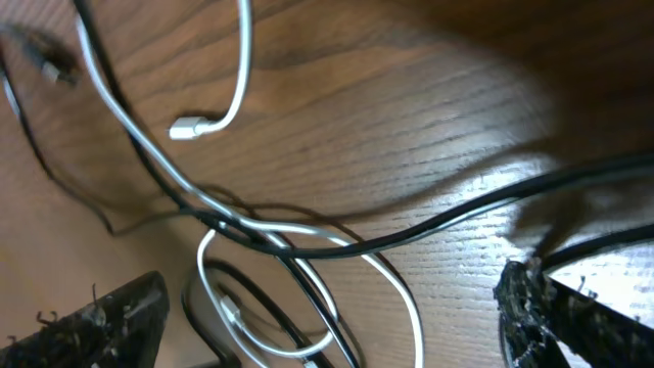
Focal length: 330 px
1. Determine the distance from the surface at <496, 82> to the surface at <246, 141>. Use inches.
3.9 in
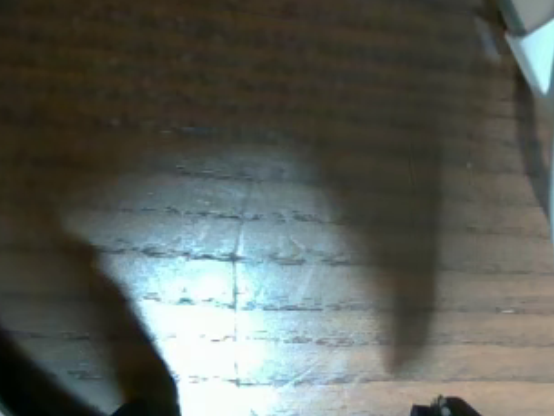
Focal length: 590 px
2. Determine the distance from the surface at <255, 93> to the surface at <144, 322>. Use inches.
1.5 in
